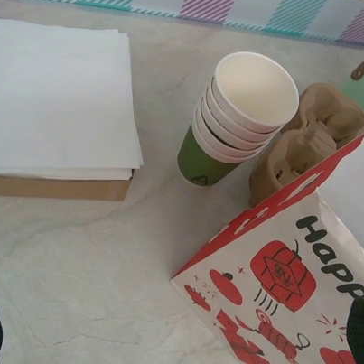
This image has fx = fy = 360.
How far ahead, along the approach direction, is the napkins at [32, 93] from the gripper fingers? 0.328 metres
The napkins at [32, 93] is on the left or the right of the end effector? left
